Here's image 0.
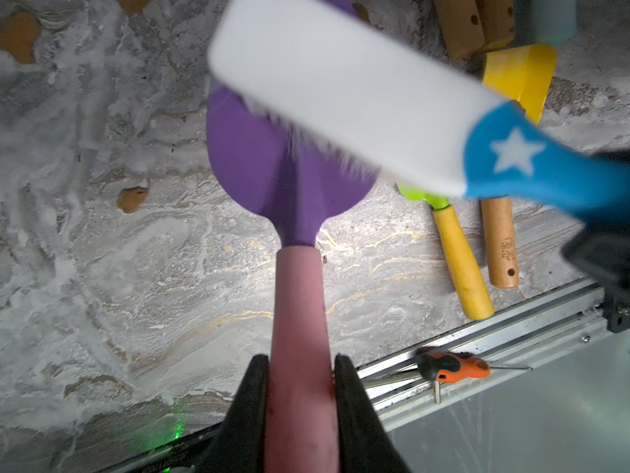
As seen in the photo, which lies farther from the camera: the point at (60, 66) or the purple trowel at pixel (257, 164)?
The point at (60, 66) is more distant.
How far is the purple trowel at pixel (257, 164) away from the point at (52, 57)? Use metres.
About 0.177 m apart.
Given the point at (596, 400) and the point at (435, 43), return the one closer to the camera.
The point at (435, 43) is in front.
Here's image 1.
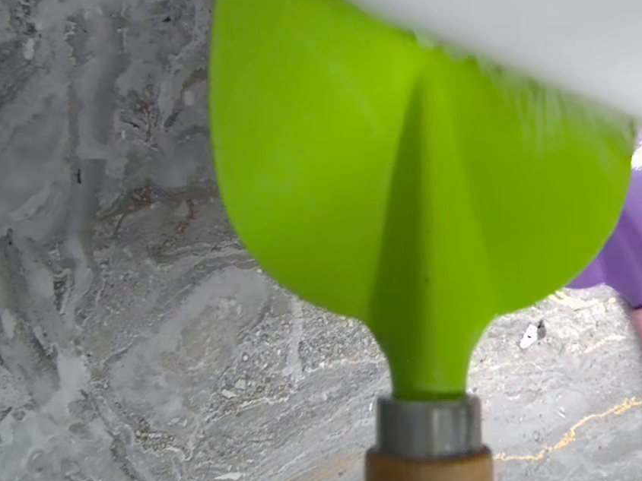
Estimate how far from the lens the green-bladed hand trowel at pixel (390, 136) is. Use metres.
Looks like 0.089 m.
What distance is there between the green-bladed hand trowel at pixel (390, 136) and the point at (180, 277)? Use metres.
Somewhere around 0.163 m.
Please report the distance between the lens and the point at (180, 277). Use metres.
About 0.234 m from the camera.
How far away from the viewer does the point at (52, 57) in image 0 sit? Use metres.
It's about 0.160 m away.
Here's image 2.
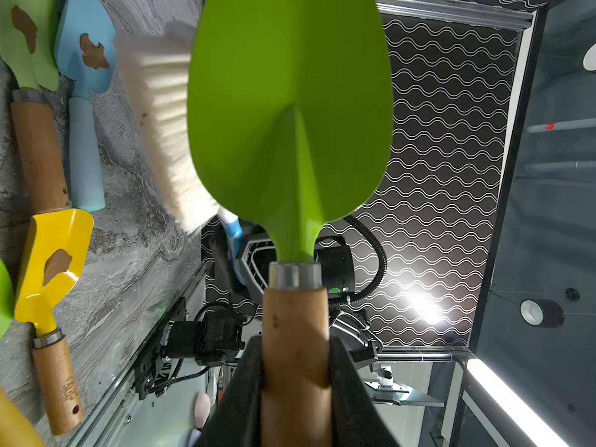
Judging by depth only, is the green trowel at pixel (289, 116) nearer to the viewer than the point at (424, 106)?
Yes.
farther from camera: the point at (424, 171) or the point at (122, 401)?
The point at (424, 171) is more distant.
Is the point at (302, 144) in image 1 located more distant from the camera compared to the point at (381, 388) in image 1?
No.
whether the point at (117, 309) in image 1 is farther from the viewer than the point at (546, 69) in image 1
Yes.
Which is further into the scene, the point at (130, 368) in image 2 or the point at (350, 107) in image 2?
The point at (130, 368) in image 2 lies farther out.
